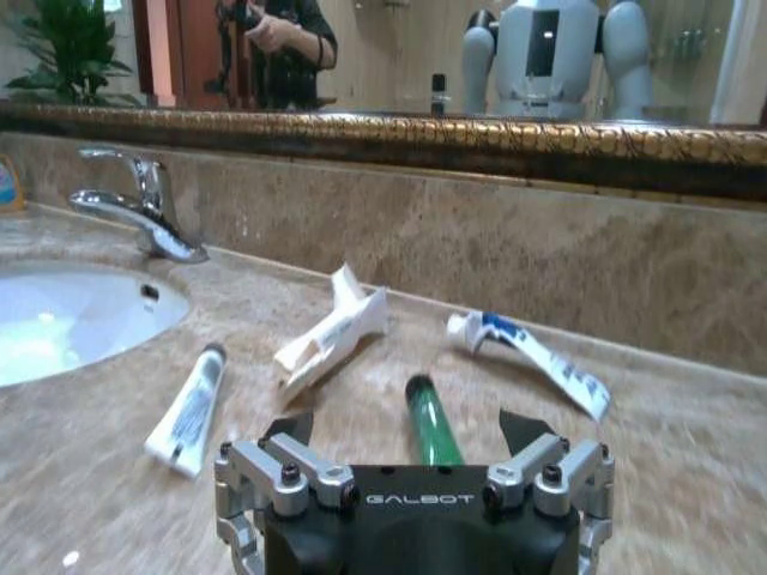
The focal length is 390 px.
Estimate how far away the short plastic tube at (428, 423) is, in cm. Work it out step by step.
Actual size ≈ 2.3 cm
Opposite edges: (415, 429), (446, 417)
Size in the image = √((446 − 415)² + (429 − 417)²) = 33 px
Distance = focal length × actual size / size in the image = 390 × 2.3 / 33 = 27.2 cm
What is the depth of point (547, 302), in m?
0.459
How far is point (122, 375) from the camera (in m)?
0.330
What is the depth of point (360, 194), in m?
0.550
